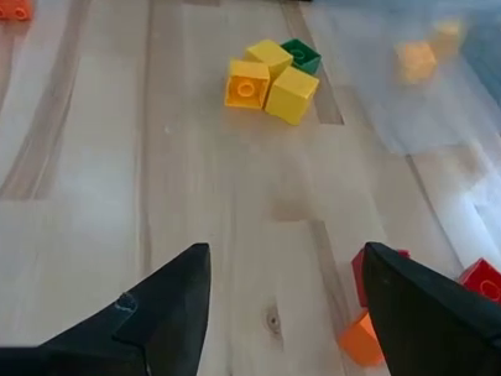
If a waterline drawn on the image rose steadily from its bottom edge, which of the yellow block at (x=250, y=76) or the red studded block at (x=484, y=280) would it reach first?
Answer:
The red studded block.
Which way would a fan aimed from the yellow block at (x=250, y=76) at the orange block at (x=16, y=1) push the air, left or right as seen by the camera?
Answer:
Left.
